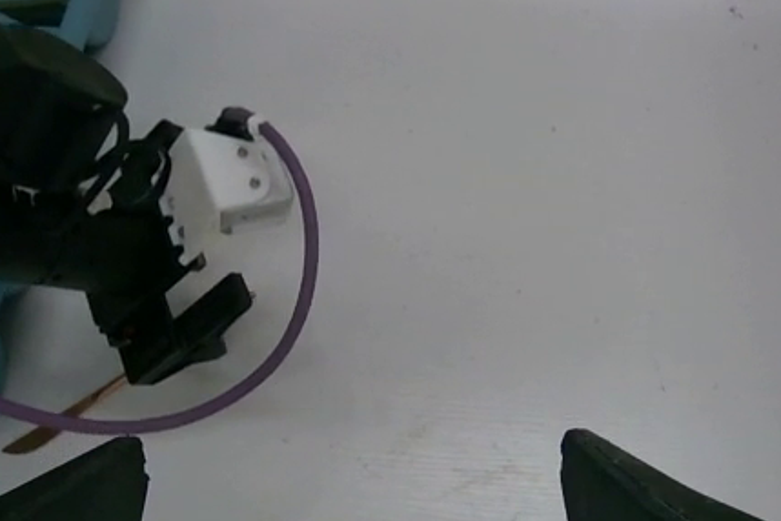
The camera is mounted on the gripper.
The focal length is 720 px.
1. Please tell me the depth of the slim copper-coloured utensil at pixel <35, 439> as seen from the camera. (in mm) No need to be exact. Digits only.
507
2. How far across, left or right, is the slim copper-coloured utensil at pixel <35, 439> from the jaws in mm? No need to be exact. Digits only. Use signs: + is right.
-235
